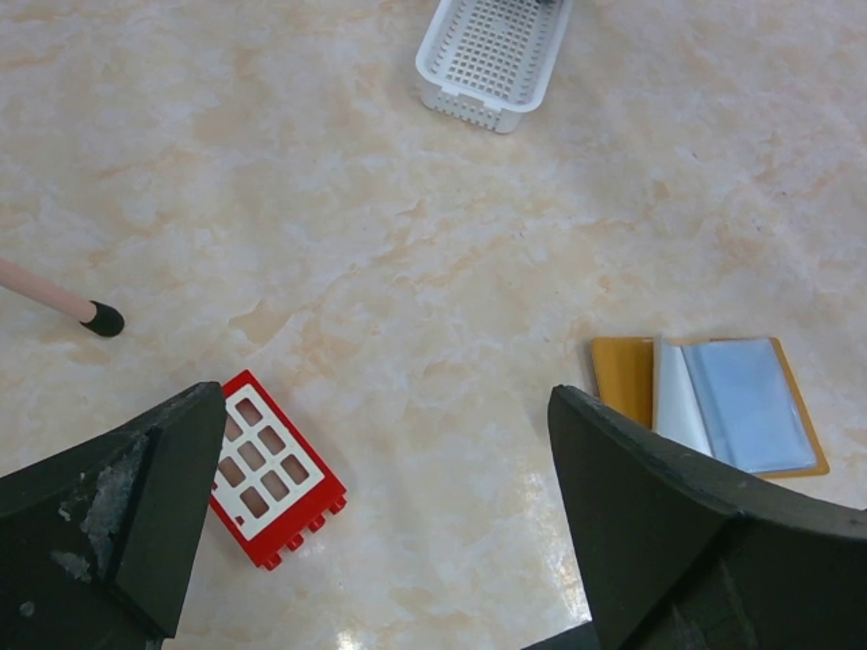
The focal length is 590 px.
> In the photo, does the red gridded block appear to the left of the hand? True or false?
True.
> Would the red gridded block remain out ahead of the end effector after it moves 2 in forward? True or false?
True.
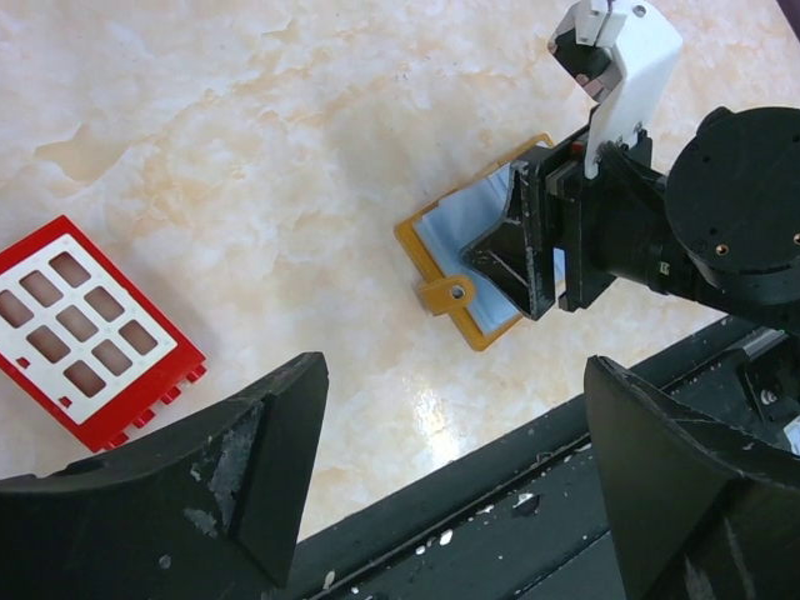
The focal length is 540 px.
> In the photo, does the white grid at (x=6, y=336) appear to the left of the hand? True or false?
True.
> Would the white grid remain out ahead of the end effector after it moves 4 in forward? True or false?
False.
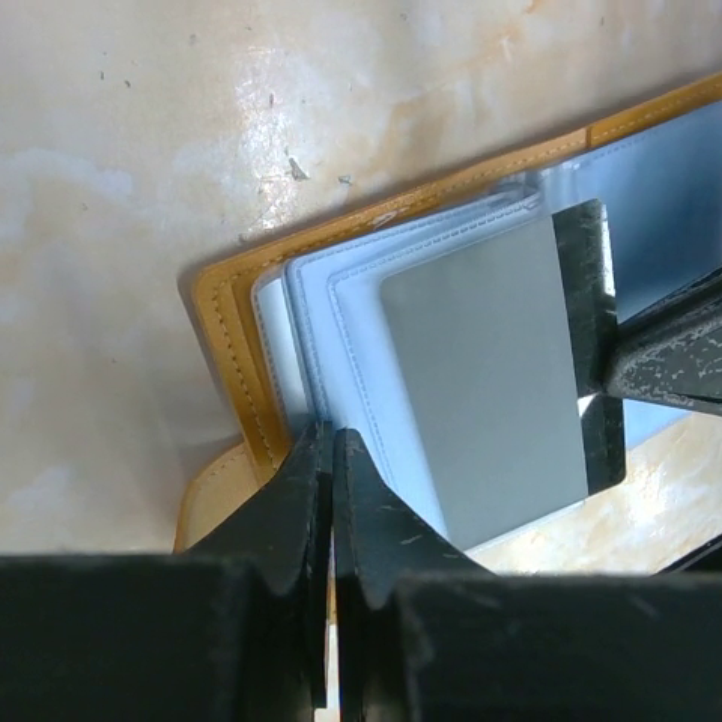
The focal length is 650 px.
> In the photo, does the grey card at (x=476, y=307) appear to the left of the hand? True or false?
False.
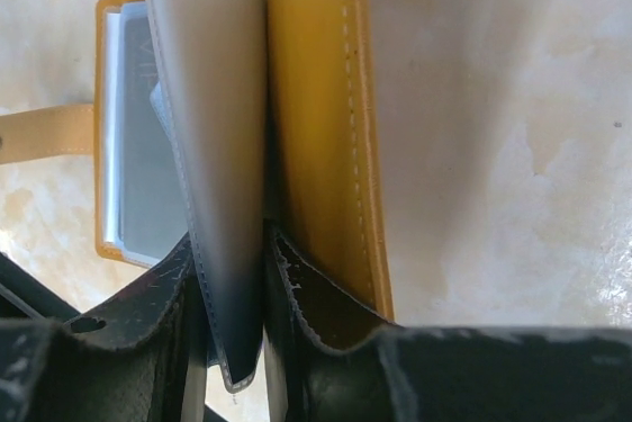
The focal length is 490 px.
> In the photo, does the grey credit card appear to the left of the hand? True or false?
True.
